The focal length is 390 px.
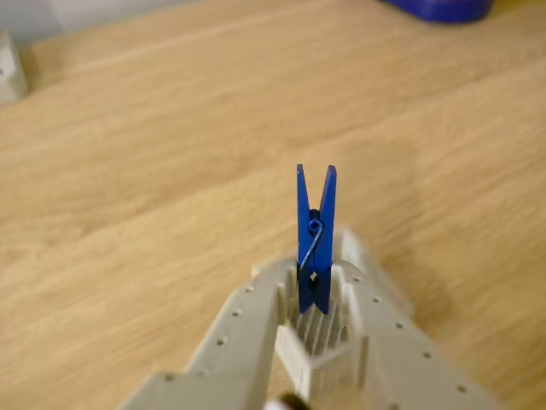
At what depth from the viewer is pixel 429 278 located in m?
0.215

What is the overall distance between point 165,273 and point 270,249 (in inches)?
2.51

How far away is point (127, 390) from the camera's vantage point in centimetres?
18.3

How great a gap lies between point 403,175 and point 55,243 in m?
0.243

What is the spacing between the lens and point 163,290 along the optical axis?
21.6cm

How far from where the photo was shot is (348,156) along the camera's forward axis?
26.6 cm

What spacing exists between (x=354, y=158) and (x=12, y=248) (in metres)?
0.254

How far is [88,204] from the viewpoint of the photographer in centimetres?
24.8

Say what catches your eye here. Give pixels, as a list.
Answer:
- bright blue peg (315, 235)

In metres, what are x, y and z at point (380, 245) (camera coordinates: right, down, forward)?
(0.070, 0.031, 0.228)

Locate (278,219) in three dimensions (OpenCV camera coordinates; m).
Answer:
(0.008, 0.016, 0.241)

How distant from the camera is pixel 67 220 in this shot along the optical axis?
9.49 inches

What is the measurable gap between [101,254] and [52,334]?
63mm

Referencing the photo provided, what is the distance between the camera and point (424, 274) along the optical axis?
0.216 metres

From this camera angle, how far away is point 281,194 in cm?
25.1
